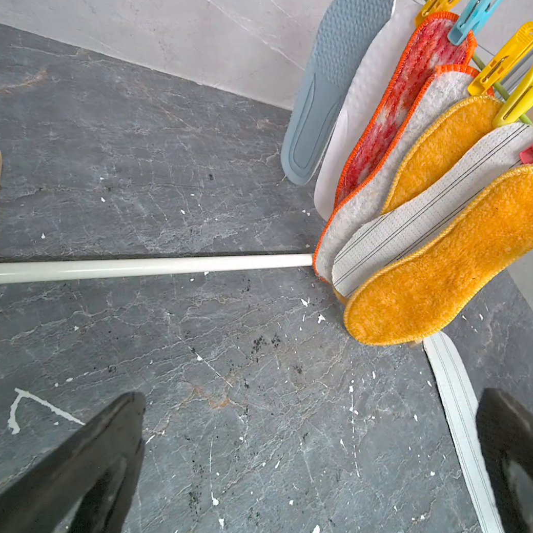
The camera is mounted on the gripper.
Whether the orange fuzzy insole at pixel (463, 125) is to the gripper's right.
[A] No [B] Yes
B
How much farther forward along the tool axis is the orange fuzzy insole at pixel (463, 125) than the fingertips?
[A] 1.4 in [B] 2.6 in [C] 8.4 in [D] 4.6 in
C
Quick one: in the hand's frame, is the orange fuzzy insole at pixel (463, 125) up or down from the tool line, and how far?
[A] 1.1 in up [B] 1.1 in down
A
